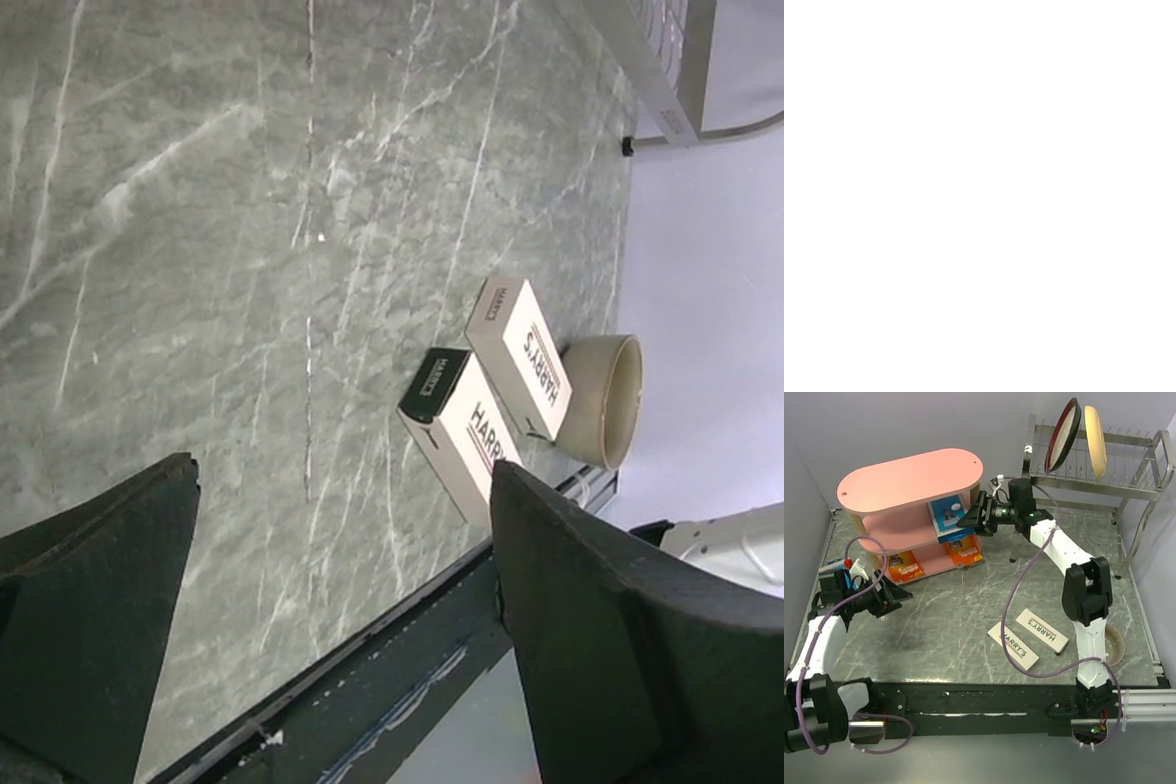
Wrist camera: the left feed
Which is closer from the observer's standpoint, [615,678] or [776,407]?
[615,678]

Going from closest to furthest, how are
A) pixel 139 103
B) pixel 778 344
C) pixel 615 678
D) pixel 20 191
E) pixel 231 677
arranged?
pixel 615 678
pixel 20 191
pixel 139 103
pixel 231 677
pixel 778 344

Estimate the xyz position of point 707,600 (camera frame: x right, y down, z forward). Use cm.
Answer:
(3.5, 2.3, 7.2)

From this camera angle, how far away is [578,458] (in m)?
0.667

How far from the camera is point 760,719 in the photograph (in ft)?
0.175

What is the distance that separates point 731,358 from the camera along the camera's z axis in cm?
81.4

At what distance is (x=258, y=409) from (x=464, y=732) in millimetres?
437

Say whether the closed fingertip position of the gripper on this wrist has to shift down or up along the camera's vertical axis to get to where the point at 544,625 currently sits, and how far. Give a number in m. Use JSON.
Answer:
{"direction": "down", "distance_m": 0.019}

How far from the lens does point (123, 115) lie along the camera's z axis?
240 mm

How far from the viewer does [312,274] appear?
0.341 meters

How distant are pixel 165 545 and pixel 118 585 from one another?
23 millimetres

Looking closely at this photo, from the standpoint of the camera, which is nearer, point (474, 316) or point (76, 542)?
point (76, 542)

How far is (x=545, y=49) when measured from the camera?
54.5 centimetres

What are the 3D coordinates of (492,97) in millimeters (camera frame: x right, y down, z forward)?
(75, -219, 478)

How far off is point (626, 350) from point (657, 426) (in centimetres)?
24.5

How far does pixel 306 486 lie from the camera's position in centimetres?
36.1

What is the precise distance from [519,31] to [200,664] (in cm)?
49.7

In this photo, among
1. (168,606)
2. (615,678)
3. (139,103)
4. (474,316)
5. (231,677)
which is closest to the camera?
(615,678)

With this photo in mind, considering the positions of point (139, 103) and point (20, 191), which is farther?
point (139, 103)

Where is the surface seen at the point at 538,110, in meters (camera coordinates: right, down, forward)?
(0.125, -0.240, 0.549)

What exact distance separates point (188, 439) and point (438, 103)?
10.92 inches

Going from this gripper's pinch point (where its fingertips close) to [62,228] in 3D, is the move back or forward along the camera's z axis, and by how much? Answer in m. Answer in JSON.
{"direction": "forward", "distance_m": 0.078}

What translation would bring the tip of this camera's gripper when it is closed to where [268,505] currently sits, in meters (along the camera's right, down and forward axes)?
(-0.054, 0.042, 0.189)

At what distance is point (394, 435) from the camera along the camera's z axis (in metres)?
0.430

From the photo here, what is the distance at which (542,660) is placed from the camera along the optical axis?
0.344 ft

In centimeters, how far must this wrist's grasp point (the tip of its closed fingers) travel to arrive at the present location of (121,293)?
15.1

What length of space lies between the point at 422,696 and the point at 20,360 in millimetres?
412
